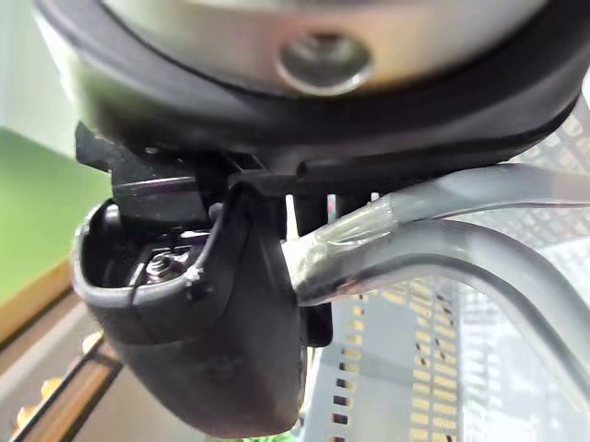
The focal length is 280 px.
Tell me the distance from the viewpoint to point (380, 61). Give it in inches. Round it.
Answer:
Estimated at 2 inches.
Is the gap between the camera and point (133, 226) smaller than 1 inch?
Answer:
no
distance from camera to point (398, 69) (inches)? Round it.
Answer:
2 inches from the camera.
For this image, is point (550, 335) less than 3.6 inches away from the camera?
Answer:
yes
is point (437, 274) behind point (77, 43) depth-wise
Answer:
yes
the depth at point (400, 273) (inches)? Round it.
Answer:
Its depth is about 3 inches.
